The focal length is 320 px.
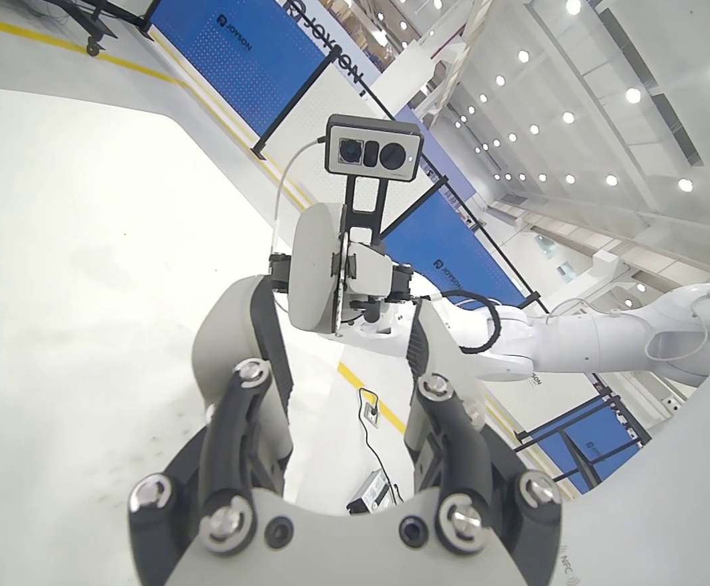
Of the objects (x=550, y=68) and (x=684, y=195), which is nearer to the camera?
(x=684, y=195)

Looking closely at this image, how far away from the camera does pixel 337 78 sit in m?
2.709

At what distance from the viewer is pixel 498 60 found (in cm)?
549.8

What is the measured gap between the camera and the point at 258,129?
293.3cm

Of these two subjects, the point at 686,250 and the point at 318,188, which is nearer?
the point at 318,188

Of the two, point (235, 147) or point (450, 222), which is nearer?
point (235, 147)

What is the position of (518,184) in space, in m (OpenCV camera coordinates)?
(3.332, -2.202, 6.528)

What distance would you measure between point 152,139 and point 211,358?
0.627 m

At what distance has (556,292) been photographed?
5478mm

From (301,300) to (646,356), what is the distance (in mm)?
498

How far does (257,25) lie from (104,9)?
115.0 cm

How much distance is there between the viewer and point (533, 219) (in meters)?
6.209

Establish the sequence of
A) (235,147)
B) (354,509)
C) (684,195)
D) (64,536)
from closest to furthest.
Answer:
(64,536) < (354,509) < (235,147) < (684,195)

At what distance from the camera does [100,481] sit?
218 mm

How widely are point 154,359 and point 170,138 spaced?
489mm

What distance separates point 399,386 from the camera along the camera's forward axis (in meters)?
2.337

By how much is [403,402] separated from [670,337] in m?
1.963

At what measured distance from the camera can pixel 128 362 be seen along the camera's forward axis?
0.293 metres

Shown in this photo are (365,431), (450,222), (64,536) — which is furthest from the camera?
(450,222)

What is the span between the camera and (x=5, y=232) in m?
0.273

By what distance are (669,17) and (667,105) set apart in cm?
112.5

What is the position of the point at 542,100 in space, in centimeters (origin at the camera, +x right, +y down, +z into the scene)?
(314.0, -323.4, 533.6)

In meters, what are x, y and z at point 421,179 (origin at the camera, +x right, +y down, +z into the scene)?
(0.606, -1.028, 2.942)
